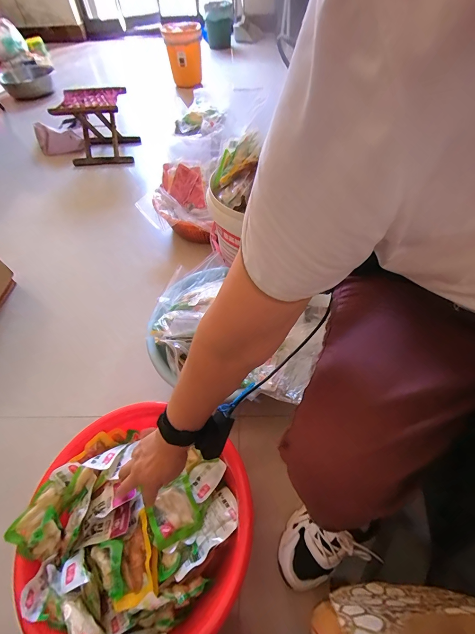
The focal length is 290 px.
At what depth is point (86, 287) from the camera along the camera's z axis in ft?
3.282

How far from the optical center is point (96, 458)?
510 mm

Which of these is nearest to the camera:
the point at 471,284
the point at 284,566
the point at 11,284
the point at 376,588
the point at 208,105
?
the point at 376,588

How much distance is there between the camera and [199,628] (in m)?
0.396

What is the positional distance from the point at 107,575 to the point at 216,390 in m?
0.372

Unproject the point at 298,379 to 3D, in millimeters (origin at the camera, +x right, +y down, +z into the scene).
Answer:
(110, 114, 518)

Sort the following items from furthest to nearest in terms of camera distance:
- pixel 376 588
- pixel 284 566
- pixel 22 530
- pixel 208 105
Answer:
pixel 208 105, pixel 284 566, pixel 22 530, pixel 376 588

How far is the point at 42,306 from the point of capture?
93.1cm

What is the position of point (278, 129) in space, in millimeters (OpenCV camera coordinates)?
(24, -107, 163)

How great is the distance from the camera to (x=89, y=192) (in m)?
1.342

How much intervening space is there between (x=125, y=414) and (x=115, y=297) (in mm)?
520

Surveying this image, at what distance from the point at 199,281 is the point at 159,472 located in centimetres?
46.6

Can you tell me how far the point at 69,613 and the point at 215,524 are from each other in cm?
22.4

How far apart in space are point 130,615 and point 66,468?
0.801 ft

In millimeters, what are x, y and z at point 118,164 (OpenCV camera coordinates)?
(-575, -741, 1386)

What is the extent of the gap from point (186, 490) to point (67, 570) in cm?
20.1

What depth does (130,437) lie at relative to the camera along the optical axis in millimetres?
591

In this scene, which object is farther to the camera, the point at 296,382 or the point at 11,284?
the point at 11,284

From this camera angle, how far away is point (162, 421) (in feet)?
1.260

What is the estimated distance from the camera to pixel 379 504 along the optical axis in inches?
8.75

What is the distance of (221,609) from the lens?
0.402 metres

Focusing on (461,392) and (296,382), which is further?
(296,382)

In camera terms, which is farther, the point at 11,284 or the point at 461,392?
the point at 11,284
